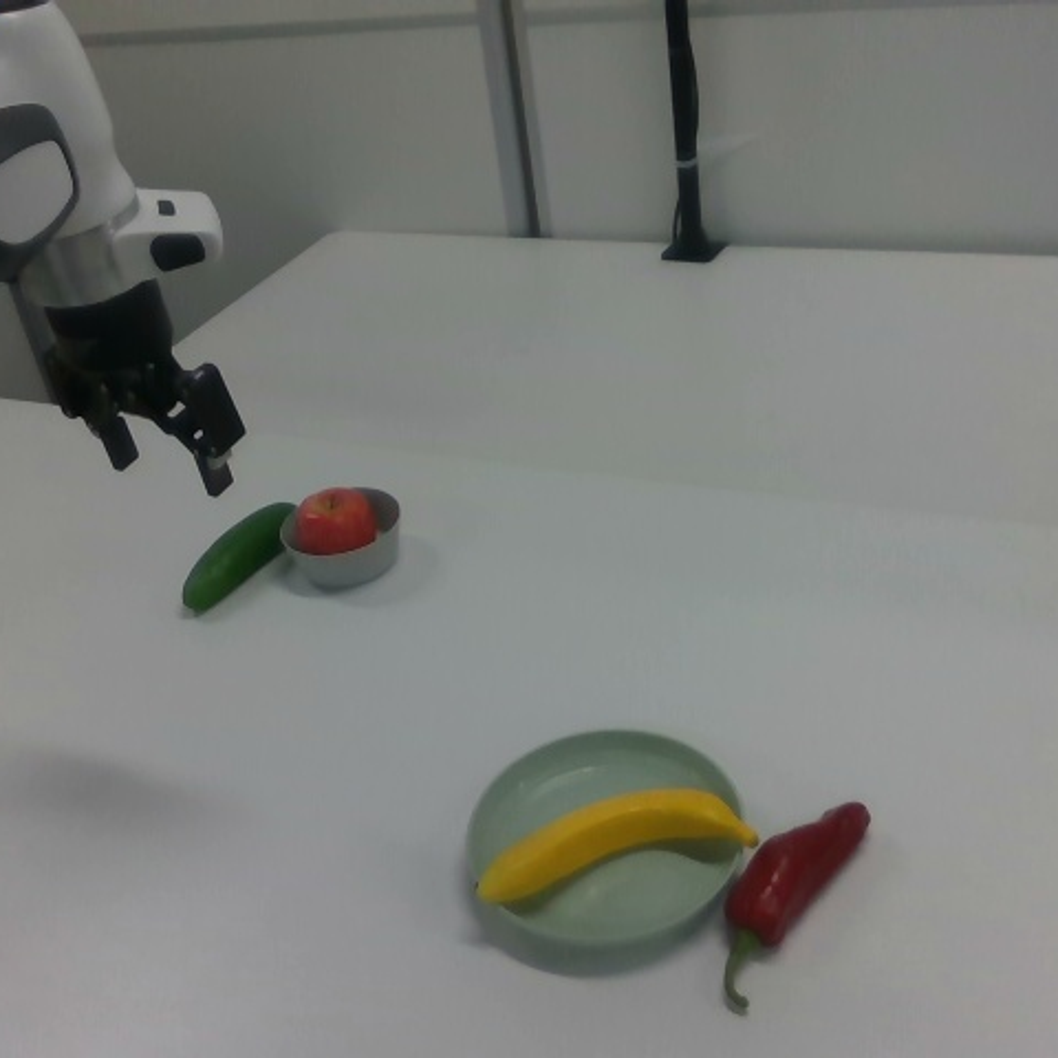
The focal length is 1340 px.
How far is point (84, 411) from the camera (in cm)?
97.7
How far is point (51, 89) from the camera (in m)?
0.766
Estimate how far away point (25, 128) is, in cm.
74.1
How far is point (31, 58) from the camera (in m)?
0.753
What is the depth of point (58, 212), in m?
0.762
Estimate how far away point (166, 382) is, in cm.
90.2
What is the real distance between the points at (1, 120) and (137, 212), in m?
0.126
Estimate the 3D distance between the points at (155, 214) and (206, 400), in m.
0.124
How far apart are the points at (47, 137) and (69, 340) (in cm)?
16.0
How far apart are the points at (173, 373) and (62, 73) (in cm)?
20.8
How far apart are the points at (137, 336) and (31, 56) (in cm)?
18.8
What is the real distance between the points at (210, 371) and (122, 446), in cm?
13.9
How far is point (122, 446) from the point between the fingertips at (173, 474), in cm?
4.7
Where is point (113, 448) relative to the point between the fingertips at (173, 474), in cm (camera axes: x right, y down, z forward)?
-4.5, -2.0, 0.2
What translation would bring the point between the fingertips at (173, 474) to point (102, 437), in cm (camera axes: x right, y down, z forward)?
-5.0, -2.7, -0.6
